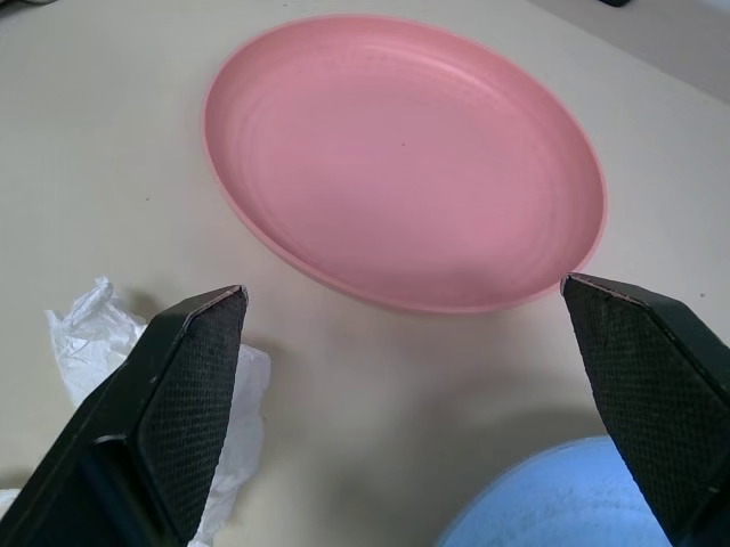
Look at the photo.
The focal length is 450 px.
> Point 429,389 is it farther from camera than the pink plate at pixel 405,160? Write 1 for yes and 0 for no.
0
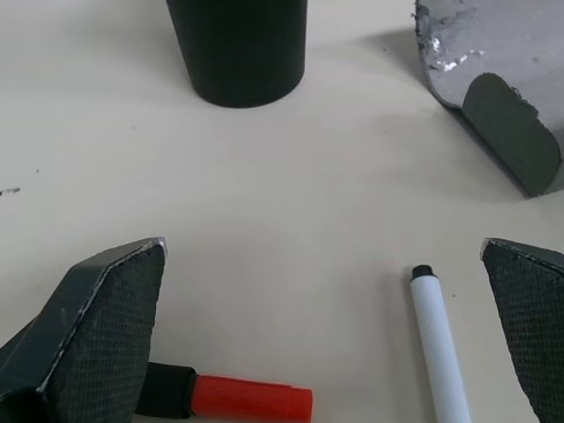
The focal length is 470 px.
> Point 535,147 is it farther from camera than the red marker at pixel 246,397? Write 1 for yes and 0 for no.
1
